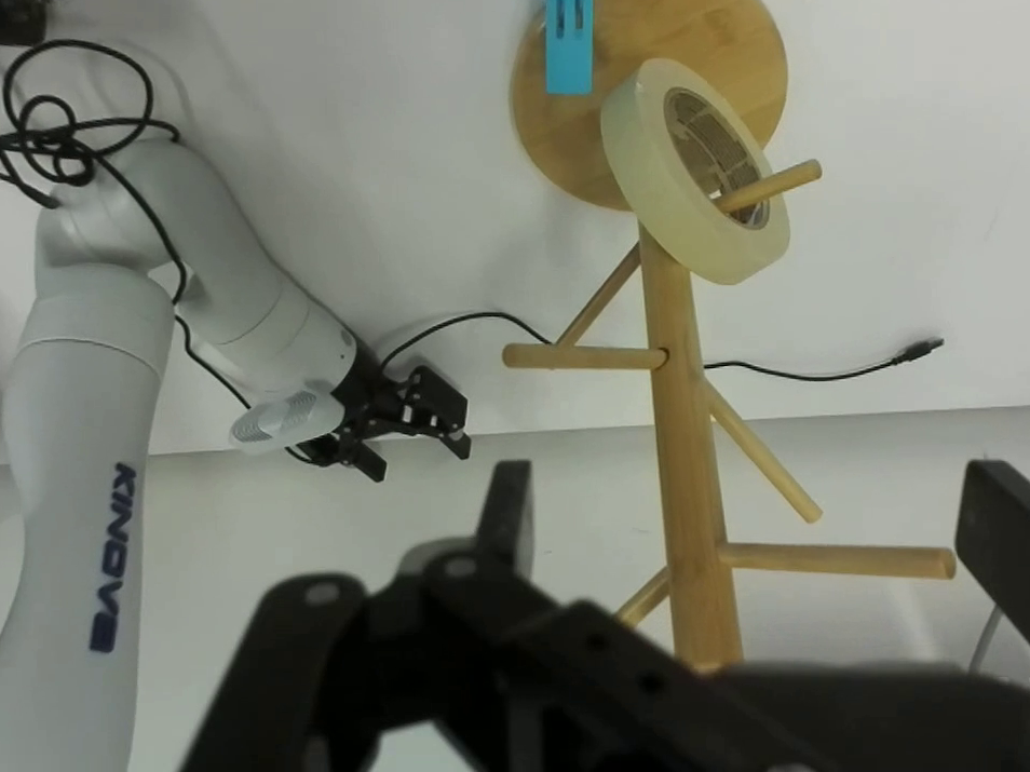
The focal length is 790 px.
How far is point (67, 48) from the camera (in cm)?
45.7
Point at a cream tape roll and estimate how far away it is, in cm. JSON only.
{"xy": [675, 179], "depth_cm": 33.1}
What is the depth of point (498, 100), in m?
0.485
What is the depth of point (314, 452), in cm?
66.0
